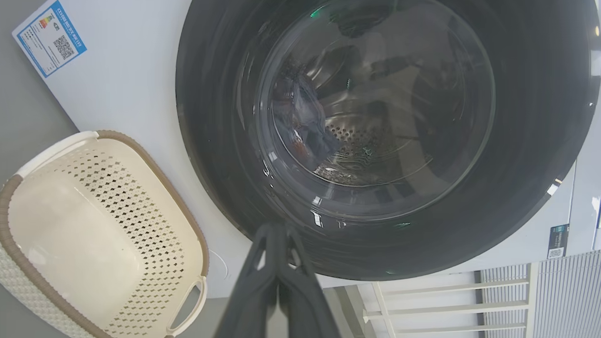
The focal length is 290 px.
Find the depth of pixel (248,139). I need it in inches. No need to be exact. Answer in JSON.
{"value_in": 15}
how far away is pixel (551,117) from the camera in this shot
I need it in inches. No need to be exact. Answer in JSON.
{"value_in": 12}
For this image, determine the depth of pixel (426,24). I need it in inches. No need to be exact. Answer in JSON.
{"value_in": 13}
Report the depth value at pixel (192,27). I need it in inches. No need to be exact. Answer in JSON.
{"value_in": 13}
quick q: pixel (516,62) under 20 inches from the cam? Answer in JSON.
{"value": true}
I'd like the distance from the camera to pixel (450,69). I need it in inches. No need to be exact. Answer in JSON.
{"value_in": 14}
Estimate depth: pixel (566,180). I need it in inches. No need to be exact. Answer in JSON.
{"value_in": 14}
